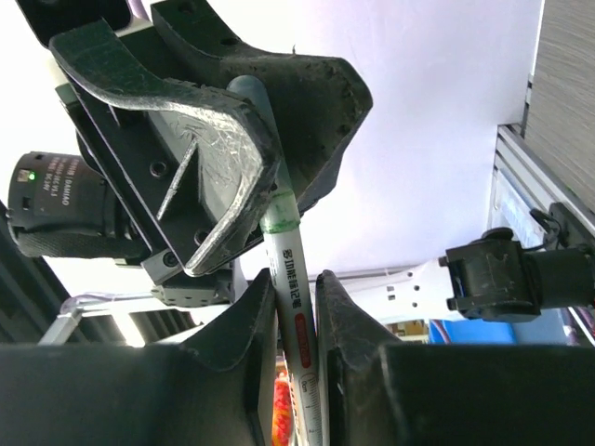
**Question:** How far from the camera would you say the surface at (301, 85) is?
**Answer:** About 9.4 centimetres.

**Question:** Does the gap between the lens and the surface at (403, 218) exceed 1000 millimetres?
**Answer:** No.

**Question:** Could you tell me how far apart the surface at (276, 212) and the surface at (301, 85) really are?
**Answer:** About 3.2 centimetres.

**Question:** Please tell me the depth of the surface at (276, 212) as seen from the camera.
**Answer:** About 10.7 centimetres.

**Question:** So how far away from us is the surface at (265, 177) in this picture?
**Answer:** About 8.8 centimetres.

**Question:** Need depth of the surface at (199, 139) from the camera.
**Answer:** About 11.0 centimetres.

